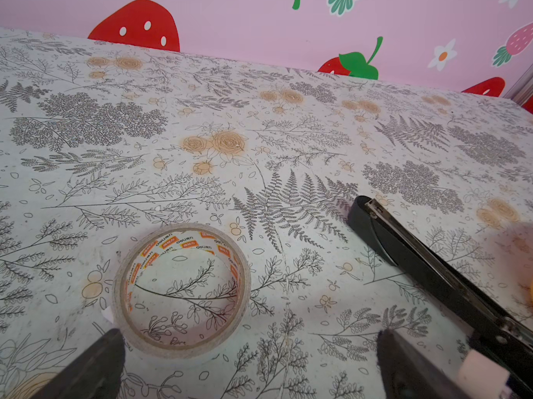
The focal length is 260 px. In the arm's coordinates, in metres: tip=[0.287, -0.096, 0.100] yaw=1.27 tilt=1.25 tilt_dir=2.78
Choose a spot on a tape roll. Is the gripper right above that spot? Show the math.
Tape roll: pixel (182, 282)
Spot straight below the gripper: (224, 396)
Offset right in the image ~ -0.038 m
Offset up in the image ~ 0.067 m
Image right, in the arm's axes = (cos(yaw), sin(yaw)) = (cos(1.27), sin(1.27)) = (0.296, 0.955)
Image up, in the arm's axes = (-sin(yaw), cos(yaw)) = (-0.955, 0.296)
Move = offset right * image right + offset up * image up = -0.038 * (0.296, 0.955) + 0.067 * (-0.955, 0.296) = (-0.075, -0.016) m
Goal = tip + move = (0.287, -0.096) + (-0.075, -0.016) = (0.212, -0.112) m
Distance to move = sqrt((-0.075)**2 + (-0.016)**2) = 0.077 m
Lined up (within 0.02 m)? 0.077 >= 0.02, so no
